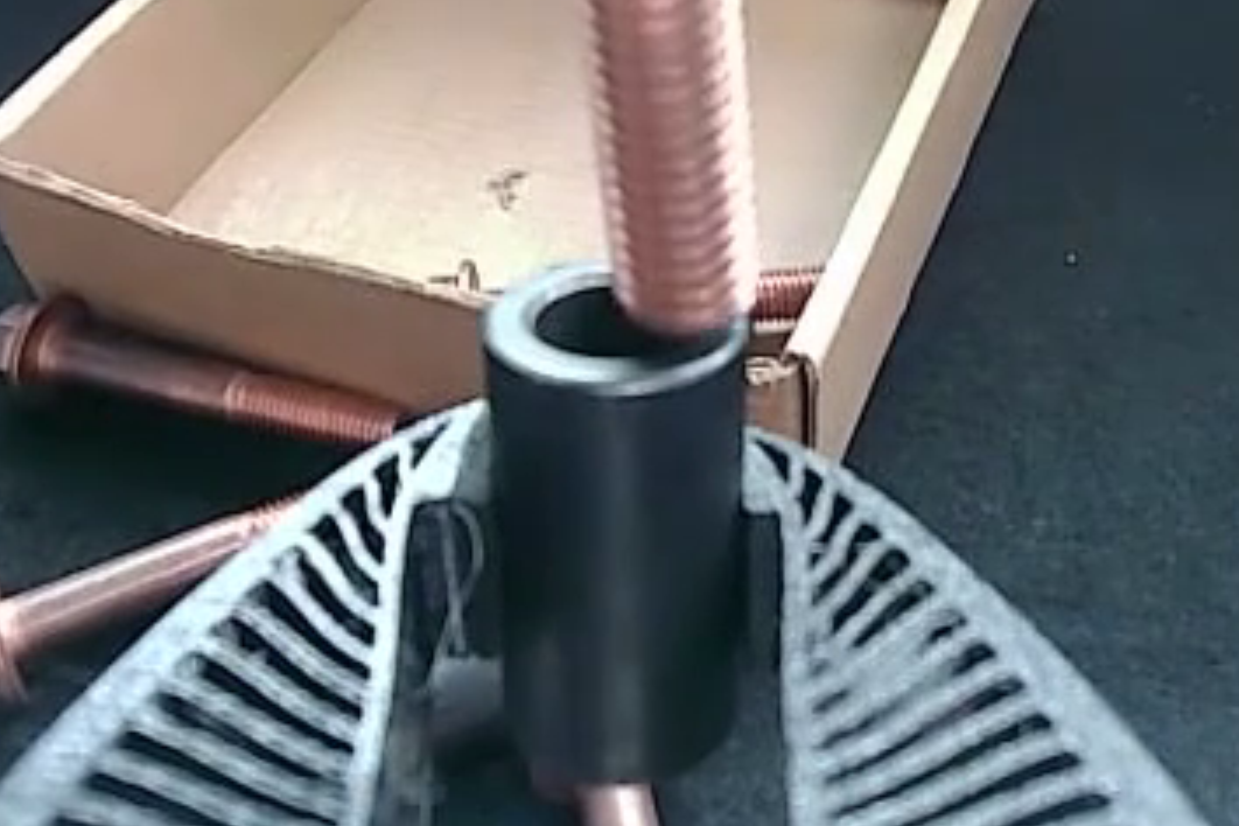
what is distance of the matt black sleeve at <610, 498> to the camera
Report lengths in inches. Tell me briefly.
The camera sees the matt black sleeve at <610, 498> at a depth of 4.5 inches.
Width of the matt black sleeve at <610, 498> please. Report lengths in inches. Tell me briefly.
The width of the matt black sleeve at <610, 498> is 0.8 inches.
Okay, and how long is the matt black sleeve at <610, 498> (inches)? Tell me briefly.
The length of the matt black sleeve at <610, 498> is about 1.5 inches.
